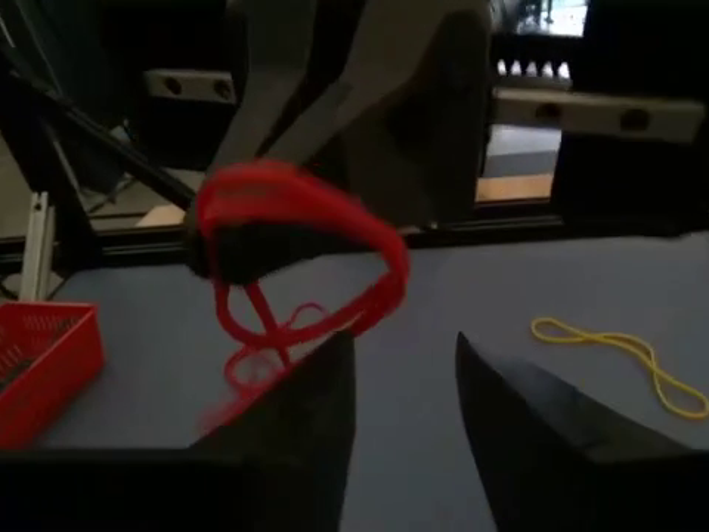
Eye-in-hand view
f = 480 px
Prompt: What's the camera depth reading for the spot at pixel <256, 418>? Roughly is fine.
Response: Approx. 66 mm

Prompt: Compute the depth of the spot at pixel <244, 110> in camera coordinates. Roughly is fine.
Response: Approx. 107 mm

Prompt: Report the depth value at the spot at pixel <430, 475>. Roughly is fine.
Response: Approx. 303 mm

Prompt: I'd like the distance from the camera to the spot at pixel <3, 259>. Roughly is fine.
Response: Approx. 668 mm

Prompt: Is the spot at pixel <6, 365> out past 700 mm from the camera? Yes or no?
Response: No

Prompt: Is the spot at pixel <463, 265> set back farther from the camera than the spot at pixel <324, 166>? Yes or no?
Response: Yes

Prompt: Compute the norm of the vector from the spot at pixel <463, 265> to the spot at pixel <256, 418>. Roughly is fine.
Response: Approx. 455 mm

